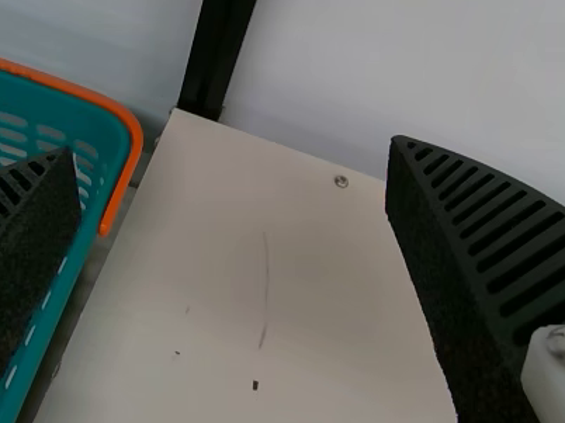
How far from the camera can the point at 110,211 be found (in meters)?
0.383

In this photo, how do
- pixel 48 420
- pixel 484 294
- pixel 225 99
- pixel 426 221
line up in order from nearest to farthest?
1. pixel 484 294
2. pixel 426 221
3. pixel 48 420
4. pixel 225 99

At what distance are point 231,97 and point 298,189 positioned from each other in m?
0.138

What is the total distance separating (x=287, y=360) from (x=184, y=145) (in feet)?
0.725

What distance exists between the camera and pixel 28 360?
30.8 cm

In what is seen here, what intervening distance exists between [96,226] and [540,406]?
34.1 centimetres

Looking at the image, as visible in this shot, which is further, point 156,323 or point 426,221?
point 156,323

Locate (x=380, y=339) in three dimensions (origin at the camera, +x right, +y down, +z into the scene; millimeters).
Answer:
(81, 105, 470)

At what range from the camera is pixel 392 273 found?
1.680ft

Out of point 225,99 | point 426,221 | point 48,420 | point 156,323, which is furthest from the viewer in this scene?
point 225,99

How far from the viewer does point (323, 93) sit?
1.854 feet

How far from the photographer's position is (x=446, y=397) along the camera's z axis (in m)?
0.460

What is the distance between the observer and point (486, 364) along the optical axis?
0.083 meters

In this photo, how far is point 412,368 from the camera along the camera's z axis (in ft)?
1.523

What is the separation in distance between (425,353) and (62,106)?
0.376 m

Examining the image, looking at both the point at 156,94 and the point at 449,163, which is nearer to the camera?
the point at 449,163

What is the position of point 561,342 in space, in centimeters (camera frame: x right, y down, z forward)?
(3.6, 1.7, 7.2)

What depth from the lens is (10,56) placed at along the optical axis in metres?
0.581

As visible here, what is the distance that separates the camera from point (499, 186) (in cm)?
10.6

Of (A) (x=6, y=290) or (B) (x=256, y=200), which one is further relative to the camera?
(B) (x=256, y=200)

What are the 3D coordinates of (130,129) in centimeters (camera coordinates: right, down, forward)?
(-12.5, -6.7, 44.2)

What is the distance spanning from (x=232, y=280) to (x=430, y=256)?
36.0cm

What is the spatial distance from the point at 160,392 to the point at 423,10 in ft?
1.240
